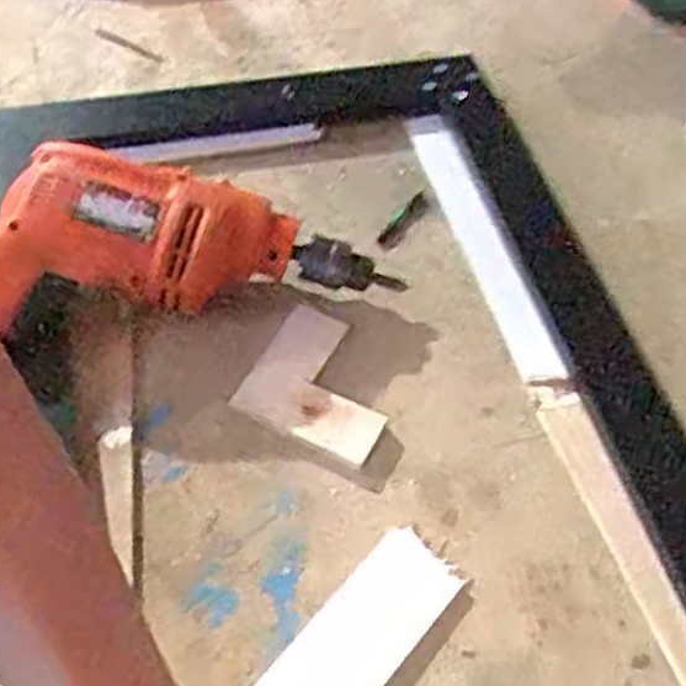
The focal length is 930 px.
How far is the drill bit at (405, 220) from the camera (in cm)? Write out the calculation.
Edge pixels: (426, 193), (379, 247)
Physical size ≈ 5.2 cm
Apparent size = √((426 − 379)² + (247 − 193)²) = 72 px
Depth = focal length × physical size ÷ apparent size = 930 × 5.2 ÷ 72 = 67.2 cm
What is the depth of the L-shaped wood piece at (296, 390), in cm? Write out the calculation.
Edge pixels: (258, 358), (387, 424)
Physical size ≈ 9.1 cm
Apparent size = √((387 − 258)² + (424 − 358)²) = 145 px
Depth = focal length × physical size ÷ apparent size = 930 × 9.1 ÷ 145 = 58.4 cm
